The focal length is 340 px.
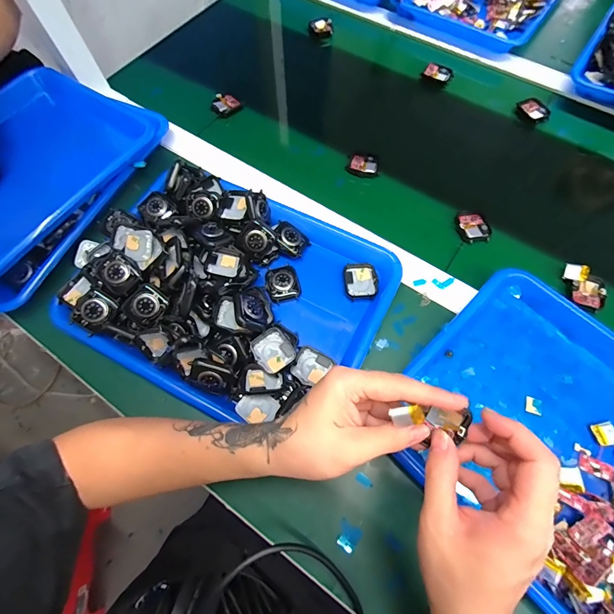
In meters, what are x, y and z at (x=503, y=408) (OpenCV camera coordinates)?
(0.200, 0.104, 0.345)

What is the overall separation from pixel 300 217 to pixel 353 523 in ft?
1.094

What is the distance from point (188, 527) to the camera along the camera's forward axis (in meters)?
0.489

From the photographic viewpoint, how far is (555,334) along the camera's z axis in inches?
14.78

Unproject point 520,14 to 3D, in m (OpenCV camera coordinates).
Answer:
(0.365, -0.499, 0.578)

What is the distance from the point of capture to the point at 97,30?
1.008 meters

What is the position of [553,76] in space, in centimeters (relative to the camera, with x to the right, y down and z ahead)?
(38.0, -35.7, 52.3)

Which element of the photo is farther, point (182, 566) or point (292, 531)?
point (182, 566)

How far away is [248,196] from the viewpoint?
0.385 meters

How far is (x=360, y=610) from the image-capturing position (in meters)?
0.286

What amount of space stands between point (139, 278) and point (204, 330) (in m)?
0.088

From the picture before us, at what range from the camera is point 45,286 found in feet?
1.345

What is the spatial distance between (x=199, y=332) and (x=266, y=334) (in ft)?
0.247

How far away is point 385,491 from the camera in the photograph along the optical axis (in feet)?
1.096

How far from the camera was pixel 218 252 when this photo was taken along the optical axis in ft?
1.255

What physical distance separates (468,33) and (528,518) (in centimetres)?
71.6

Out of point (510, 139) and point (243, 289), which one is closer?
point (243, 289)

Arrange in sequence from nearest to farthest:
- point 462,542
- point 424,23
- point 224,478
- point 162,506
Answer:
point 462,542 → point 224,478 → point 424,23 → point 162,506

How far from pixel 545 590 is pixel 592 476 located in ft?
0.353

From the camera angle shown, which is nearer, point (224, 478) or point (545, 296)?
point (224, 478)

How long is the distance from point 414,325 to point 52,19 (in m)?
0.602

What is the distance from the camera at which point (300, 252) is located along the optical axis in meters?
0.415

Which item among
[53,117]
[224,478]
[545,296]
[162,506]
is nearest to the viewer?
[224,478]
